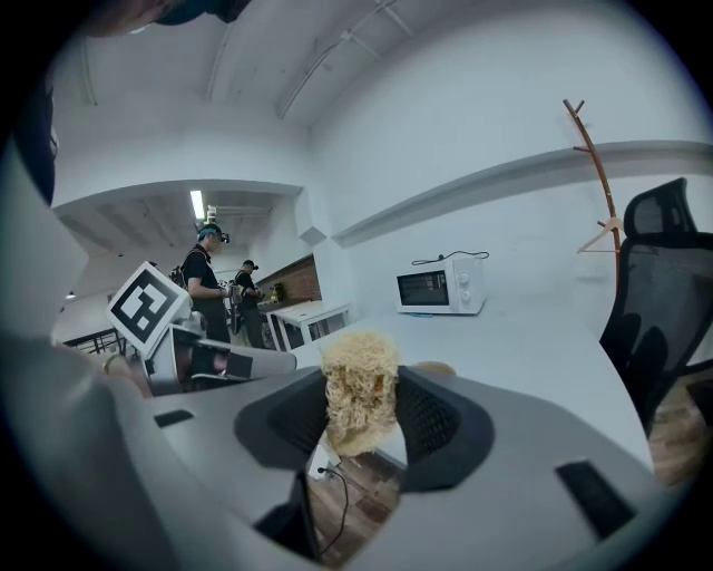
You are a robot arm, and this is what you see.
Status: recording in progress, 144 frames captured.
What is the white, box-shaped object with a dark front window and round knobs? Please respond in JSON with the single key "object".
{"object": "microwave oven"}
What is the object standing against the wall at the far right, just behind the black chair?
It is a wooden coat rack.
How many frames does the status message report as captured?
The status message reports that 144 frames have been captured.
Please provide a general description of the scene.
The photo shows a white-walled room seen through a wide-angle lens, with a gripper in the foreground holding a block of dried noodles above a white table. A microwave rests on the table, and a black office chair and a coat rack are on the right. In the background on the left, two people wearing dark clothing and headgear are standing near a counter.
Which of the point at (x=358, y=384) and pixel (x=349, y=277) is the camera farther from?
pixel (x=349, y=277)
